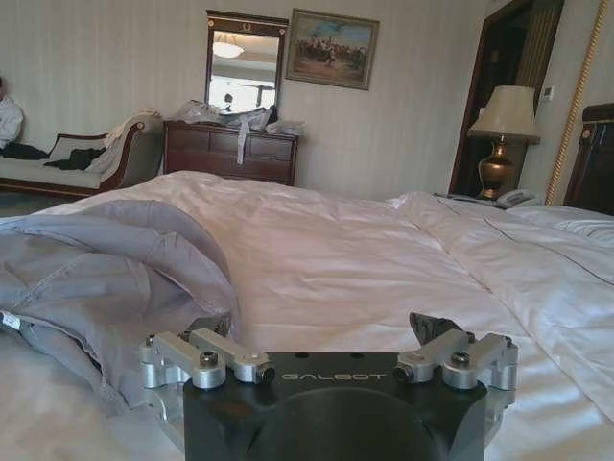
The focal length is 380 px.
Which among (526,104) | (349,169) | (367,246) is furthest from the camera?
(349,169)

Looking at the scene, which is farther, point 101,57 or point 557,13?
point 101,57

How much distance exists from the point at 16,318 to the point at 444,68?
3954 millimetres

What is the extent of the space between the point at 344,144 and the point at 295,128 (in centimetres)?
68.0

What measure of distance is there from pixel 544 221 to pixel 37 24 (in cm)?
445.6

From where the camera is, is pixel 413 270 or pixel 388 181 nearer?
pixel 413 270

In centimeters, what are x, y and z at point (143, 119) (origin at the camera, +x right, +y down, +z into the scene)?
(-129.0, -91.9, 301.7)

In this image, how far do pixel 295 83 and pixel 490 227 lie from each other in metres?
2.98

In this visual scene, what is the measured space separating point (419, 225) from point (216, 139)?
7.951 ft

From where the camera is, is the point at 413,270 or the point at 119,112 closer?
the point at 413,270

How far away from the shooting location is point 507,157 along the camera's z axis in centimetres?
244.7

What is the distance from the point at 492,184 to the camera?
2502 millimetres

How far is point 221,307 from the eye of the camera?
46.2cm

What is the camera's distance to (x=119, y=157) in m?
3.05

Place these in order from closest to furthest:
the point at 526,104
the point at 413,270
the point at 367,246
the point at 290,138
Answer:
the point at 413,270
the point at 367,246
the point at 526,104
the point at 290,138

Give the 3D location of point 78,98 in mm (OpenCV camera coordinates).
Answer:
(-2218, -1329, 3666)

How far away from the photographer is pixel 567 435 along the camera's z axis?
334 mm

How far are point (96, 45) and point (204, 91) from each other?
1.12 m

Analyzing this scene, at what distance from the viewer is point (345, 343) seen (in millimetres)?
482

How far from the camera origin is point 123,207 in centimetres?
64.2

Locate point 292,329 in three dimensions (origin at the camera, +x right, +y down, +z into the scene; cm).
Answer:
(-1.5, 13.1, 50.9)

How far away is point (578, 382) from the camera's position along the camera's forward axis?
41.5cm

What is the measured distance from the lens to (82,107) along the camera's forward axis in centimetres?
368.5
